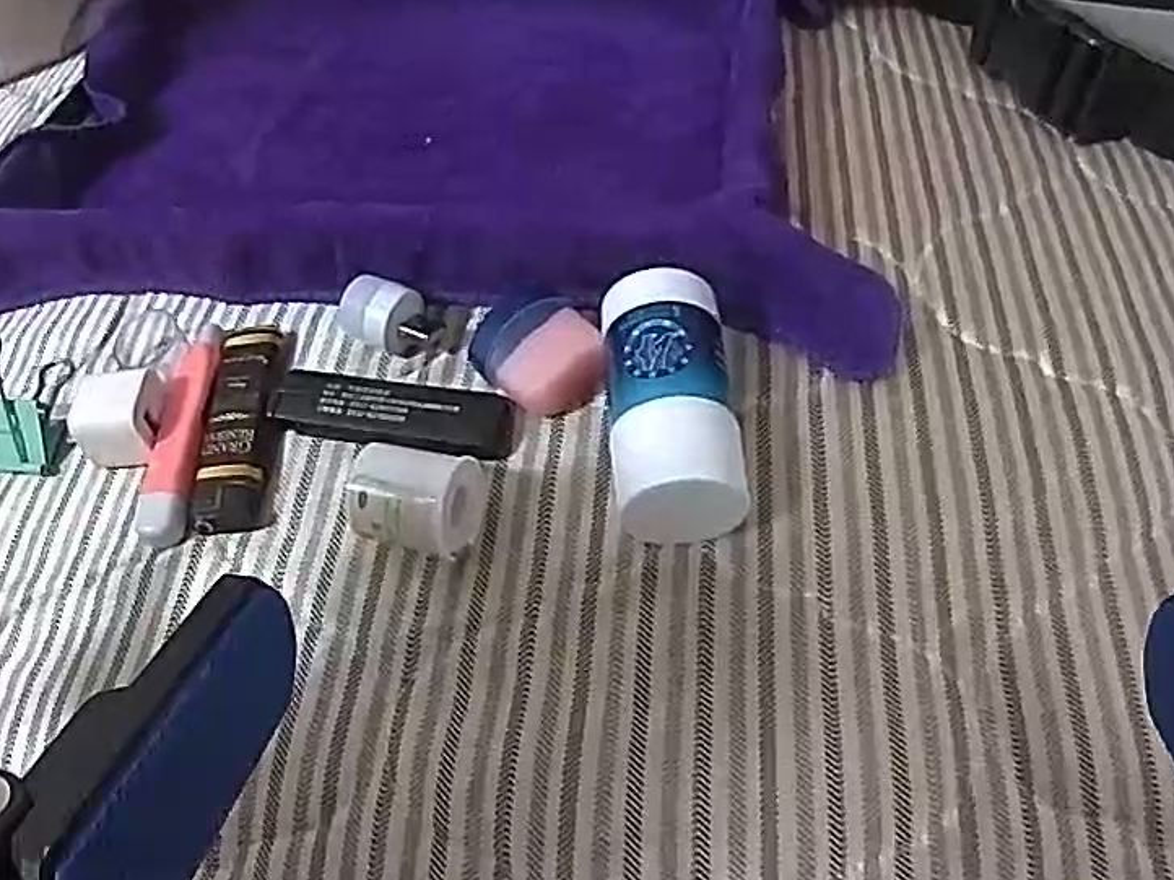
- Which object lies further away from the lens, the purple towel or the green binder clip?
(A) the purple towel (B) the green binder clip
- A
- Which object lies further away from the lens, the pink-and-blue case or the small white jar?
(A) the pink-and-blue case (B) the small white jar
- A
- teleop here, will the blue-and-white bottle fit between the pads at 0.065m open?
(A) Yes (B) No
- A
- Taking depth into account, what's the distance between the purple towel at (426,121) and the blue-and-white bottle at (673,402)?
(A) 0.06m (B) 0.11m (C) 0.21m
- C
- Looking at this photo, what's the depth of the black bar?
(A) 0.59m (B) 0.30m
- B
